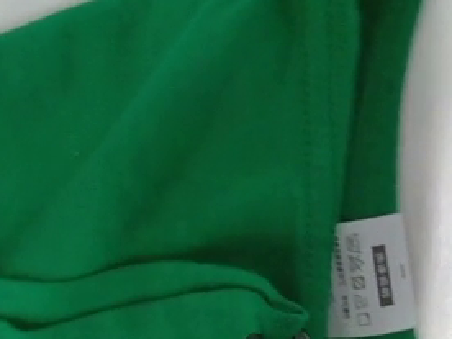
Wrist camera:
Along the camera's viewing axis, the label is 15.9cm out.
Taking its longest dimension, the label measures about 3.0cm.
